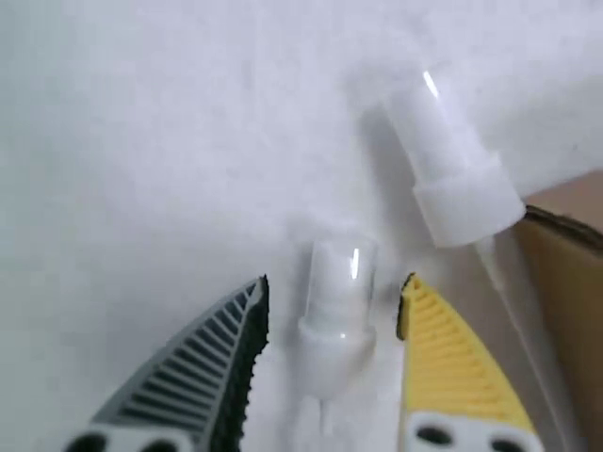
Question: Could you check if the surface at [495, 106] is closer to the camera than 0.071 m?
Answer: No

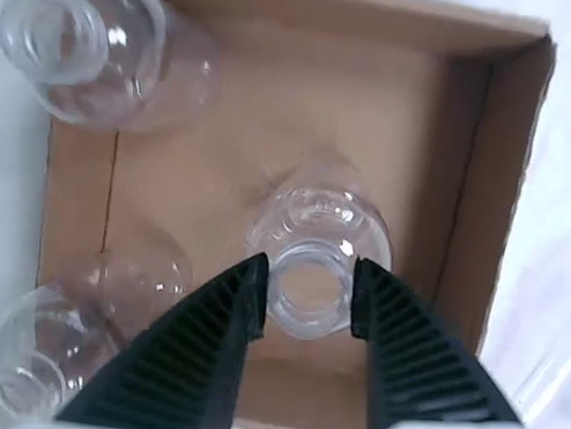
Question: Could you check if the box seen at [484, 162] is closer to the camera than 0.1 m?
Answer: No

